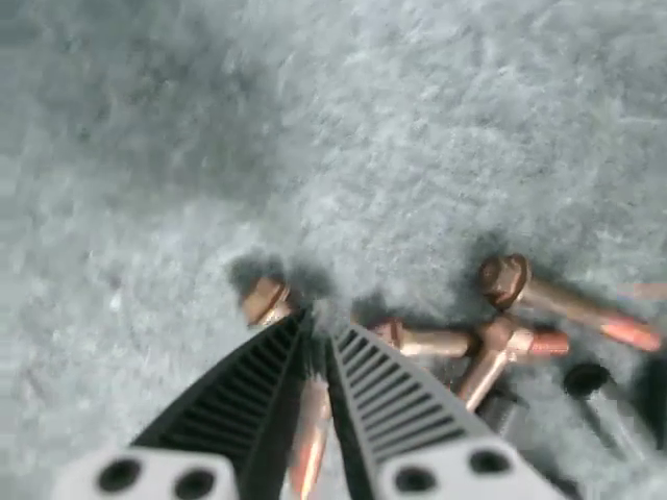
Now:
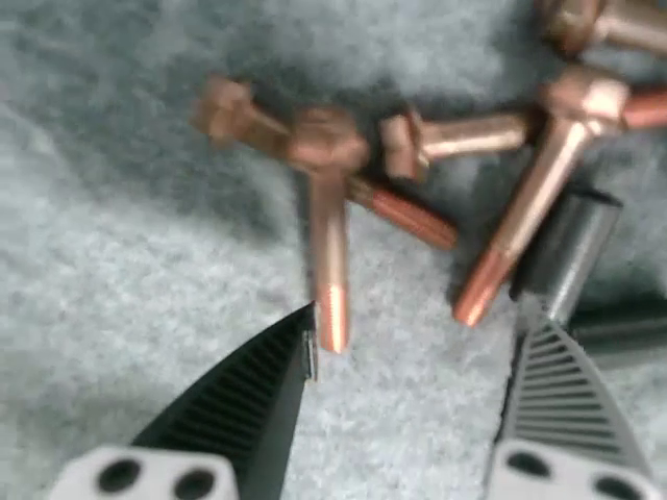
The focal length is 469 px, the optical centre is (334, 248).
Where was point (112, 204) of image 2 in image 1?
[150, 354]
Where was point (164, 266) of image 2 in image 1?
hidden
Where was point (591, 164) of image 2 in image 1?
[508, 373]
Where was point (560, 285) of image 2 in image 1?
hidden
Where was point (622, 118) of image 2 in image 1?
[529, 353]
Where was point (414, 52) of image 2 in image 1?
[399, 282]
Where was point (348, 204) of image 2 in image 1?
hidden
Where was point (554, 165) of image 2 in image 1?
[486, 375]
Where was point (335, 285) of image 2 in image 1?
[317, 443]
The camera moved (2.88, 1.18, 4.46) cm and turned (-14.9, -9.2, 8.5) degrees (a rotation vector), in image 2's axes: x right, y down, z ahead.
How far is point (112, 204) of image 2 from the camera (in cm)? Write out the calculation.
In image 1: (150, 354)
Lens distortion: small
With the camera's turn undone = (150, 354) rotated by (14.9, 9.2, -8.5) degrees = (244, 247)
Shift in x = 244 - 112 = 132 px
Pixels from centre = 244 - 334 = -90 px
Depth = (focal length · move right - pixels from centre · move ahead) / shift = (469 · 2.88 - (-90) · 4.46) / 132 = (1350.72 - (-401.4)) / 132 = 1752.12 / 132 = 13.3 cm
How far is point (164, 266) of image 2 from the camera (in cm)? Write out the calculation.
In image 1: hidden, so can't triangulate
Estimated depth ≈ 14.0 cm
